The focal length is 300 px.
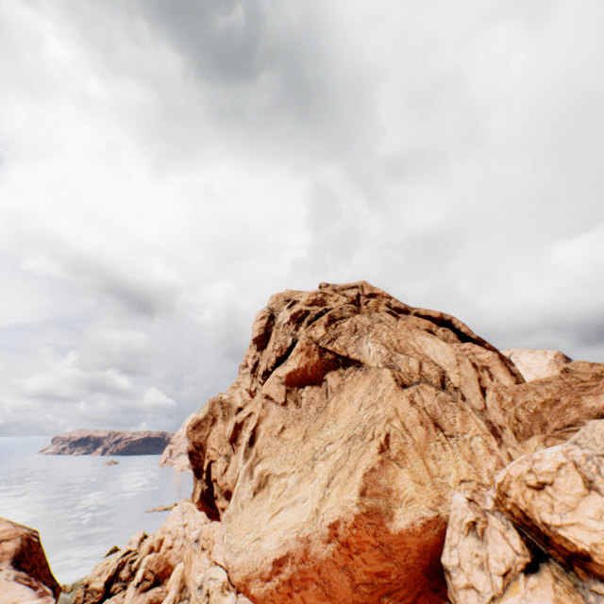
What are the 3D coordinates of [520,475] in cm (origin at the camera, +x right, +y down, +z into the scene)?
(968, 767, 1338)

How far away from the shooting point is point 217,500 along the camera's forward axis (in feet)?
75.8

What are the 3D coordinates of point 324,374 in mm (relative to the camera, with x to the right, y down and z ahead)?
(1798, 5853, 24484)

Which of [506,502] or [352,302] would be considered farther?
[352,302]

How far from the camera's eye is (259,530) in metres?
15.8

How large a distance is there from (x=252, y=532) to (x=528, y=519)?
12.8m

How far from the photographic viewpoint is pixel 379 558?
1445 cm

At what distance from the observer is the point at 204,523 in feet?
142

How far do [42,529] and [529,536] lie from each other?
95723 millimetres

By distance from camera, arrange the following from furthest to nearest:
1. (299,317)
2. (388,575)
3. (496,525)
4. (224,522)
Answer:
(299,317) → (224,522) → (388,575) → (496,525)

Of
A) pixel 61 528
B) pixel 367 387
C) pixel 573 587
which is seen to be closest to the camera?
pixel 573 587

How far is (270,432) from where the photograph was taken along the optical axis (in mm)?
21391

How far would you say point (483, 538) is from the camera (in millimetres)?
13219

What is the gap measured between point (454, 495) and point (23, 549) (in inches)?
1152

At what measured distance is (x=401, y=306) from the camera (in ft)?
114

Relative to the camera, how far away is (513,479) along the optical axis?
13391mm

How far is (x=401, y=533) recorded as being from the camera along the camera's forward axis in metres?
14.6

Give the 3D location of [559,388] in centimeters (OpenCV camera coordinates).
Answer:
(1740, 584, 2044)

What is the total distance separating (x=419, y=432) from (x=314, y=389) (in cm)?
838

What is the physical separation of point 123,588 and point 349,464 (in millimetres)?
46934

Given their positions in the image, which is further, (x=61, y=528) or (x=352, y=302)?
(x=61, y=528)

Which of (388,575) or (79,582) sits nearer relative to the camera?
(388,575)

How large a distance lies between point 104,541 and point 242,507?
67815mm
